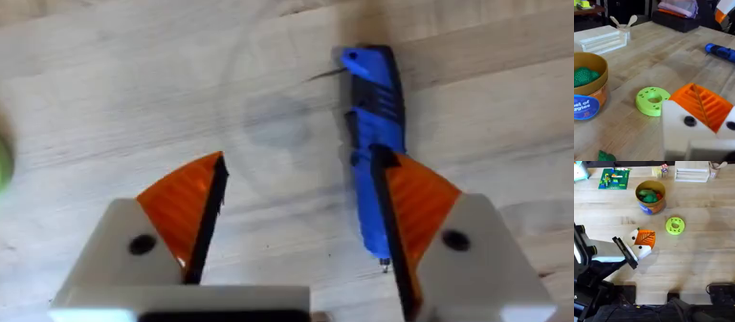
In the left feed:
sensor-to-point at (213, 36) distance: 338 mm
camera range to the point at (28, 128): 352 mm
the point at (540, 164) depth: 377 mm
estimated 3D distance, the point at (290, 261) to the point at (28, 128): 302 mm
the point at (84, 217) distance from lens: 374 mm
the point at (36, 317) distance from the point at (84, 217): 139 mm
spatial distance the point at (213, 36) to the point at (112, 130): 140 mm
